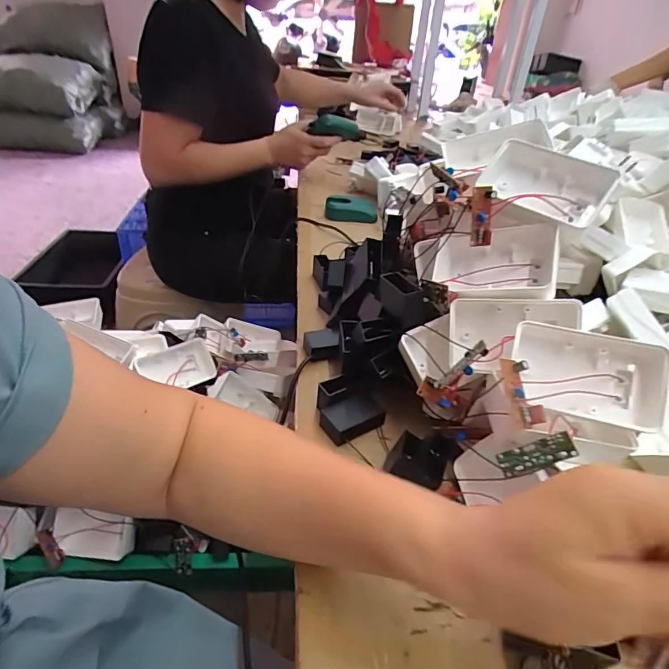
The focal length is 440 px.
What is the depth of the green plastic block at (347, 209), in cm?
77.5
